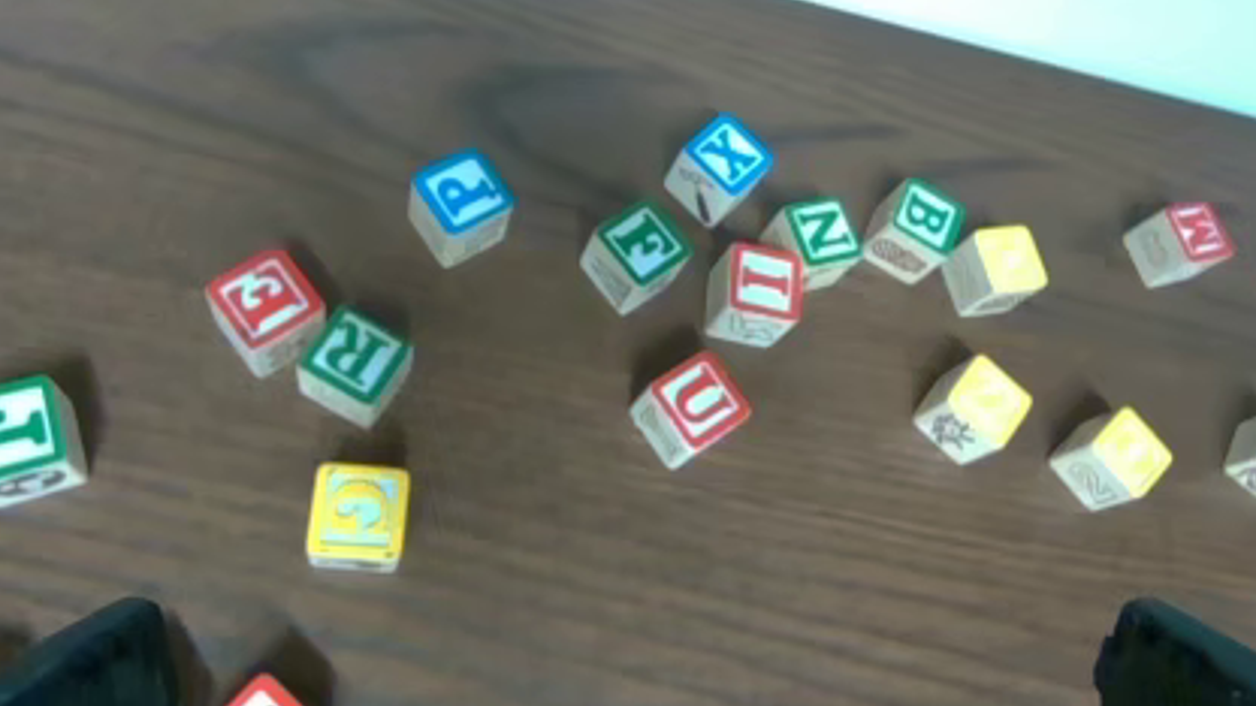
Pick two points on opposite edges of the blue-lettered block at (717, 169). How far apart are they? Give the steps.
True size ~ 3.2 cm
Opposite edges: (690, 142), (744, 195)
Size in the image = sqrt((744 - 690)**2 + (195 - 142)**2) = 76 px
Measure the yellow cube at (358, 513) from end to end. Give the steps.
True size ~ 3.3 cm
Opposite edges: (353, 569), (363, 467)
Size in the image = sqrt((363 - 353)**2 + (569 - 467)**2) = 102 px
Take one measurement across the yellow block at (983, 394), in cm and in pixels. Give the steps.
True size ~ 3.1 cm
Opposite edges: (960, 374), (1016, 424)
Size in the image = sqrt((1016 - 960)**2 + (424 - 374)**2) = 75 px
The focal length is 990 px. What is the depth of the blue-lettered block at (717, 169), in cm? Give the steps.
Depth = focal length * true size / size in the image = 990 * 3.2 / 76 = 41.7 cm
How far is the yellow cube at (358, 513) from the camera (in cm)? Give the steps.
Depth = focal length * true size / size in the image = 990 * 3.3 / 102 = 32.0 cm
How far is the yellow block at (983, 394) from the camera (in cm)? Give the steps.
Depth = focal length * true size / size in the image = 990 * 3.1 / 75 = 40.9 cm
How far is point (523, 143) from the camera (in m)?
0.426
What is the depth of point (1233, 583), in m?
0.434
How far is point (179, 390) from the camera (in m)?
0.351
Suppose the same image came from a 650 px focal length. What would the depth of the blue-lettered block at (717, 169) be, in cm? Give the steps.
Depth = focal length * true size / size in the image = 650 * 3.2 / 76 = 27.4 cm
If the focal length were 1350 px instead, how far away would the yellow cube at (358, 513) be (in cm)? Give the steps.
Depth = focal length * true size / size in the image = 1350 * 3.3 / 102 = 43.7 cm
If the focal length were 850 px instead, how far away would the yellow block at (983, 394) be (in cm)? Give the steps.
Depth = focal length * true size / size in the image = 850 * 3.1 / 75 = 35.1 cm
